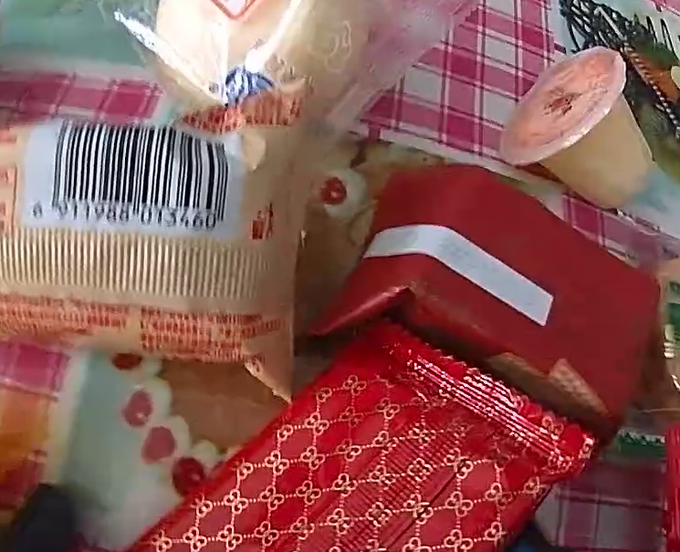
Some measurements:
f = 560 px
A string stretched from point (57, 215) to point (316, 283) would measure 6.5 cm.
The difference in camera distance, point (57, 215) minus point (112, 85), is -5.8 cm.
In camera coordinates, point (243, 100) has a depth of 10.5 cm.
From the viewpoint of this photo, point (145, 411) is 11.6 cm away.
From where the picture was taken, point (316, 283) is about 13.7 cm away.
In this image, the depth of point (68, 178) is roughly 9.0 cm.
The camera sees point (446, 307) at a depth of 11.5 cm.
